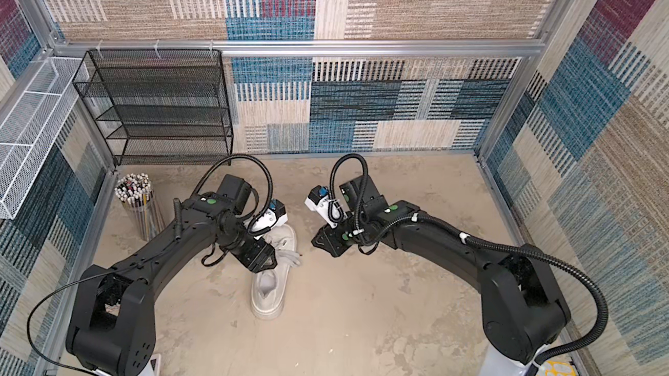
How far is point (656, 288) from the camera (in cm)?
69.3
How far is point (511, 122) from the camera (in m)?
1.118
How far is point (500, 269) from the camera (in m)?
0.491
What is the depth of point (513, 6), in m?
0.907
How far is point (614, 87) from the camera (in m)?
0.766
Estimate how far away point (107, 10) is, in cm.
89.2
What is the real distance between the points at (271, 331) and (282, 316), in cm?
4.2
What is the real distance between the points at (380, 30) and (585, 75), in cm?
45.2
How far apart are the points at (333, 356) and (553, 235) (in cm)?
62.1
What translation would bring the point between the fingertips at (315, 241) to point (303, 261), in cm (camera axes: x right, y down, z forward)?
-2.2, 6.1, 7.7
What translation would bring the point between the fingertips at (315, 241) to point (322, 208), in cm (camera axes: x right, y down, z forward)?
0.9, -7.8, -7.4
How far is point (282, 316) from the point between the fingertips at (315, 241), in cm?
19.1
